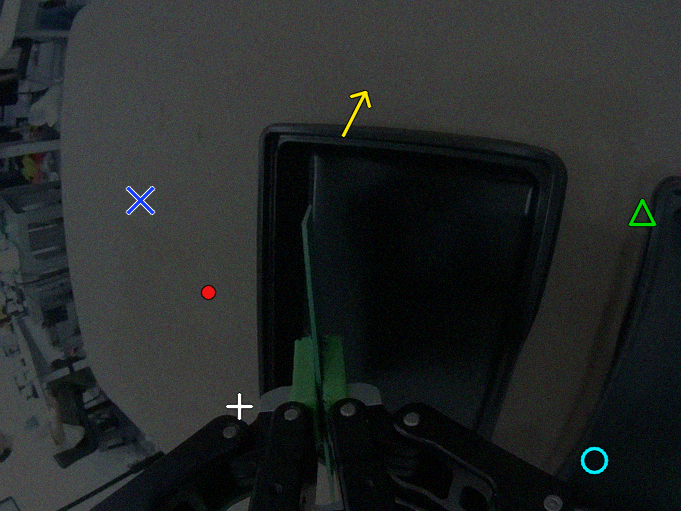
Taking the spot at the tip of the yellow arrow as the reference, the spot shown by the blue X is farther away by 5.6 inches.
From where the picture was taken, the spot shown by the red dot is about 11.5 inches away.
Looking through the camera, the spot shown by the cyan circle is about 5.9 inches away.
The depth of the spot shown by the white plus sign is 12.0 inches.
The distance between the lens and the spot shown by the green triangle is 4.9 inches.
